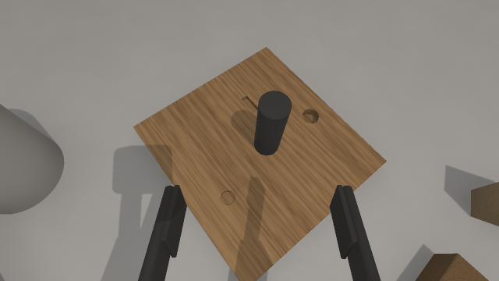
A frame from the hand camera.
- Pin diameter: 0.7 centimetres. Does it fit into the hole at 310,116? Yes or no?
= Yes
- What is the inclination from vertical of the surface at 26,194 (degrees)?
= 2
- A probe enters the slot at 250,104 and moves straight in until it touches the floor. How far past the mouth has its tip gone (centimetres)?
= 0.4
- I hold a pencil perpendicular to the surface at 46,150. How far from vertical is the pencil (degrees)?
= 88
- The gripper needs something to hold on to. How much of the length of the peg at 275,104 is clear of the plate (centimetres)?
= 6.3
